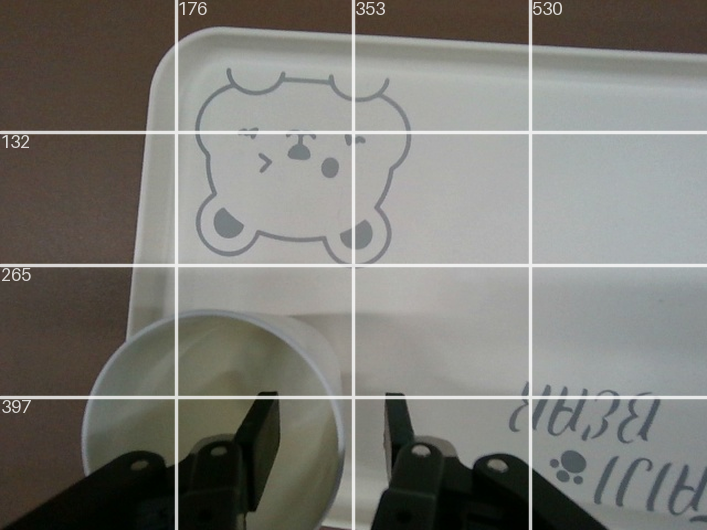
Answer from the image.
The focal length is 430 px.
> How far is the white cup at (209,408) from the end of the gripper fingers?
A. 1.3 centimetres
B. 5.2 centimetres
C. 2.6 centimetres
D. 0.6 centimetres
B
